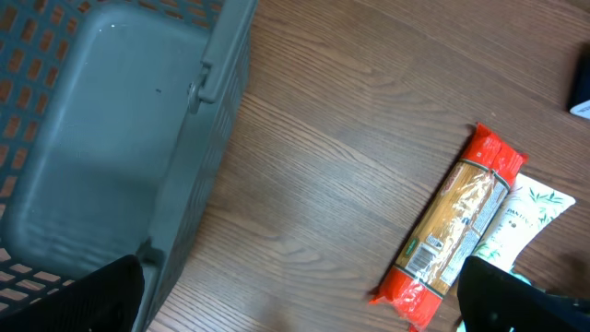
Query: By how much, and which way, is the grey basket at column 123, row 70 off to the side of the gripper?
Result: Roughly 24.2 cm to the left.
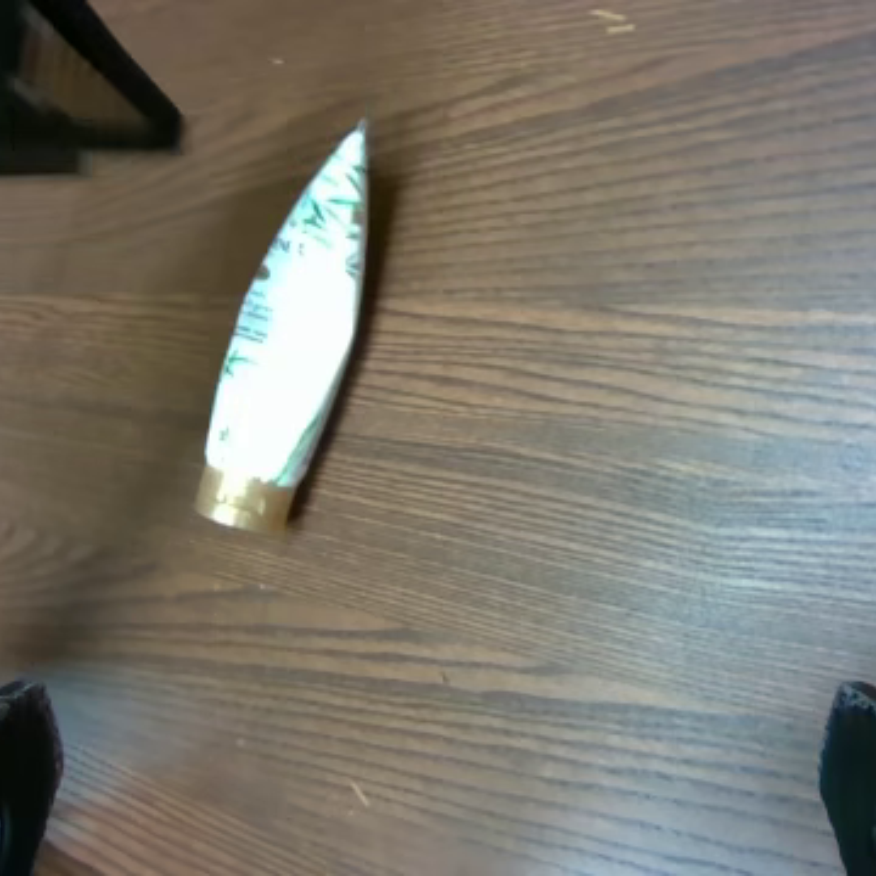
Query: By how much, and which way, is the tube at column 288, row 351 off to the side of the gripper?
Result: Roughly 7.6 cm to the left.
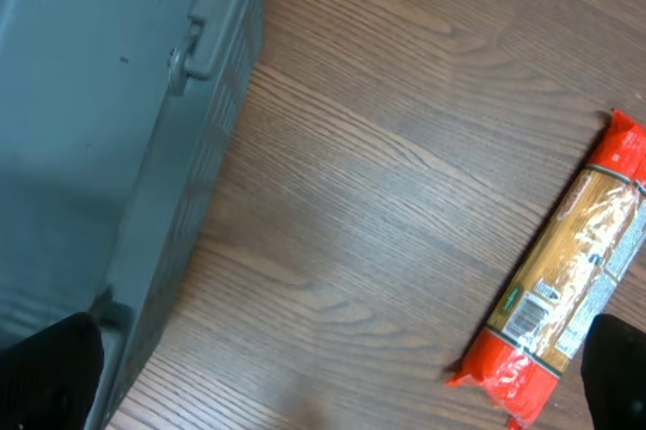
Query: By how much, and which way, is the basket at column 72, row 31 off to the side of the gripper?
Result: Roughly 24.0 cm to the left.
